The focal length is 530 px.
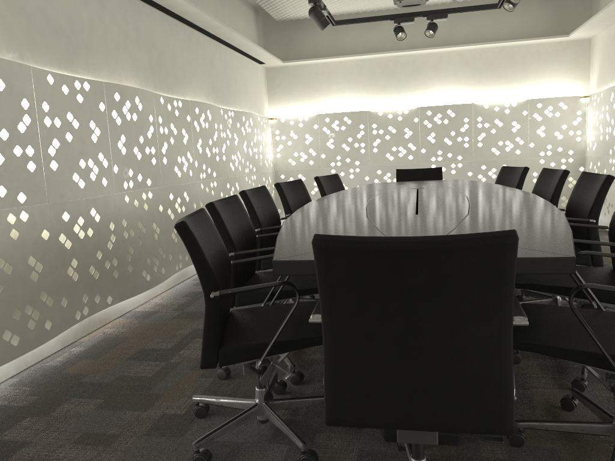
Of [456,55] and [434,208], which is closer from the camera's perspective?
[434,208]

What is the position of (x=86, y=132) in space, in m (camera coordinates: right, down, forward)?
(-1.21, -0.54, 2.92)

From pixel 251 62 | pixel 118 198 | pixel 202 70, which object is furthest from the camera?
pixel 251 62

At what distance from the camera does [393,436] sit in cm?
170

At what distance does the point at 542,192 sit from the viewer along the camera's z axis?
137 inches

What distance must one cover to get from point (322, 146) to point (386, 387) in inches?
215

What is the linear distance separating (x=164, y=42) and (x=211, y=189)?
1276 mm

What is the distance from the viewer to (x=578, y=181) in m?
2.91

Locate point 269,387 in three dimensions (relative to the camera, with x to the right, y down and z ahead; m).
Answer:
(-0.14, 0.57, 1.94)

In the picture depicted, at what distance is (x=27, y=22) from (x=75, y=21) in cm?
40

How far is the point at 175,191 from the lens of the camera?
392cm

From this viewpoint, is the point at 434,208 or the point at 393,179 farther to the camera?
the point at 393,179

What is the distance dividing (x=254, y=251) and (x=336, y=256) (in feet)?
3.47

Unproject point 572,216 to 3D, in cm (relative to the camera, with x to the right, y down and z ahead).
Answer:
(143, -8, 288)

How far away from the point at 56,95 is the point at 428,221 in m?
1.98

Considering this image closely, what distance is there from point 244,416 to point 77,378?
1.01m

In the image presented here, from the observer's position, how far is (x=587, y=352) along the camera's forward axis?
1.38m

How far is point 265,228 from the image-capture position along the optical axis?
9.31 feet

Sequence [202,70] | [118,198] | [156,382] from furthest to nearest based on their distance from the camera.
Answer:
1. [202,70]
2. [118,198]
3. [156,382]

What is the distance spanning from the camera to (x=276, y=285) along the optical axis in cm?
152

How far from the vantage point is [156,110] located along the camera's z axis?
3.70 metres

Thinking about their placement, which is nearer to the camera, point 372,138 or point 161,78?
point 161,78

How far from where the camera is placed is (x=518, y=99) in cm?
593
